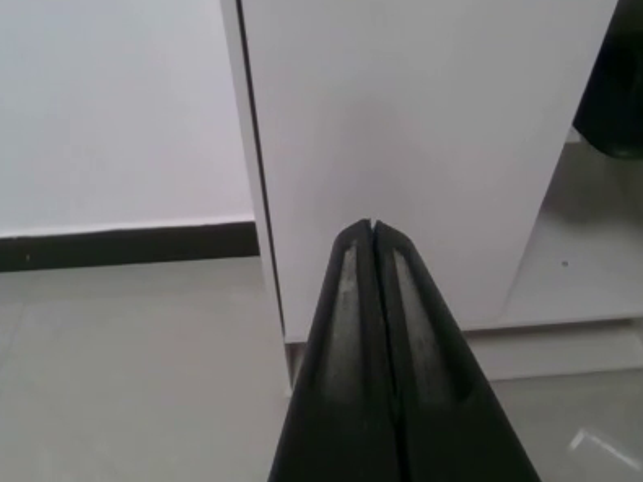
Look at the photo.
Less than 90 centimetres between the lens and point (25, 223)? Reply YES or NO. YES
How far back from the lens is point (183, 419)? Roughly is fine. Don't use digits. Fifty-six centimetres
Find which of point (544, 165) and point (585, 414) lies farther from the camera. Point (585, 414)
how far point (313, 119) from point (183, 419)
Roughly is fine. Don't use digits. Thirty-nine centimetres
Say the depth of point (568, 113). Roughly is fine. Don't use digits. Thirty-three centimetres
how far away is point (358, 165) from the camera in this shot
Roughly is fine. Don't use digits. Thirty-five centimetres
What's the length of the vector from point (544, 165) to point (25, 223)? Roughly is fine. Don't use digits. Fifty-eight centimetres
